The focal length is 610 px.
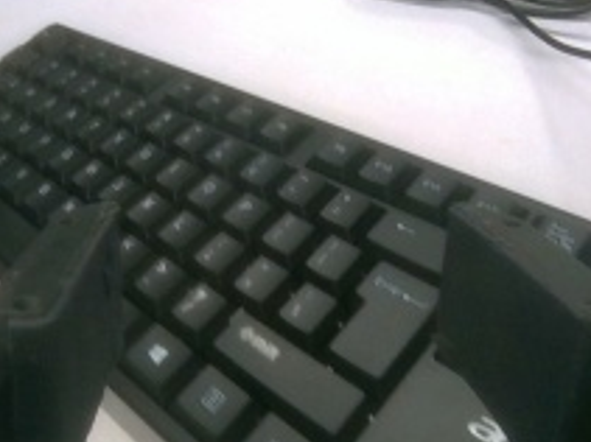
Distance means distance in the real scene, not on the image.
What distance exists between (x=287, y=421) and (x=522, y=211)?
0.096m

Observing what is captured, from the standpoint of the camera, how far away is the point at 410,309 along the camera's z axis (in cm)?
17.8

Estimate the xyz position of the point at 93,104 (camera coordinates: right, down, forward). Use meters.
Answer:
(-0.095, -0.055, 0.277)

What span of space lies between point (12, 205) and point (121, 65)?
91 millimetres

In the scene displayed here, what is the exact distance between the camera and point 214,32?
1.135 feet

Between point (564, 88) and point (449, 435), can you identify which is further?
point (564, 88)

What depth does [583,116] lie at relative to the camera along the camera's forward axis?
0.252m

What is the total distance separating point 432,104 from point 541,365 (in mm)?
206

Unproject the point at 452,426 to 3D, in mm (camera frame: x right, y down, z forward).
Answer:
(38, 51, 158)

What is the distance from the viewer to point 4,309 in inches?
2.63

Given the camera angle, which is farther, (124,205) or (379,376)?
(124,205)

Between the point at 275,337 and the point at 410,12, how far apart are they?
0.709 ft

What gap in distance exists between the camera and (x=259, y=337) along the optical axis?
180 millimetres

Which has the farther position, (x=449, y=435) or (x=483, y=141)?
(x=483, y=141)

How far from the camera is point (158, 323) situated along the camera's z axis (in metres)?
0.195

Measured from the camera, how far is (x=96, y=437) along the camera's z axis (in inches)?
7.36

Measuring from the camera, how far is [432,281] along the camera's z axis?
18.6cm

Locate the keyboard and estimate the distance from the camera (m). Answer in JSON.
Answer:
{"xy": [194, 191], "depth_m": 0.224}
